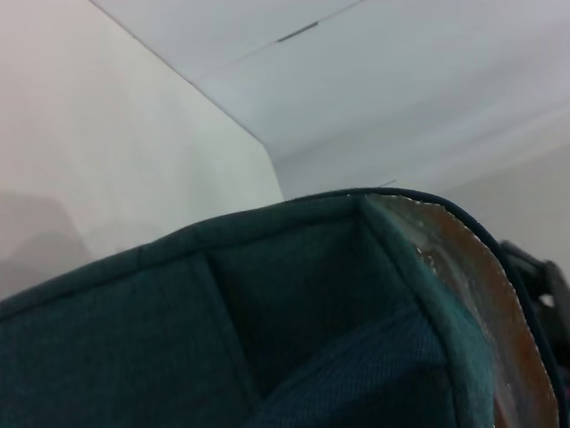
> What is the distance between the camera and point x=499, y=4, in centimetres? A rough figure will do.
I'd estimate 66 centimetres.
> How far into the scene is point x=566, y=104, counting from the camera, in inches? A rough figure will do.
Estimated at 45 inches.
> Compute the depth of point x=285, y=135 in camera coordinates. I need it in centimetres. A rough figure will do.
84 centimetres, roughly.
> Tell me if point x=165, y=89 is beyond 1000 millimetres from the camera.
no
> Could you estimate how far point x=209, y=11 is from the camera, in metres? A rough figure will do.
0.51 metres.
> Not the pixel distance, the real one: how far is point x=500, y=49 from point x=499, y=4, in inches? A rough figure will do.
5 inches or so.
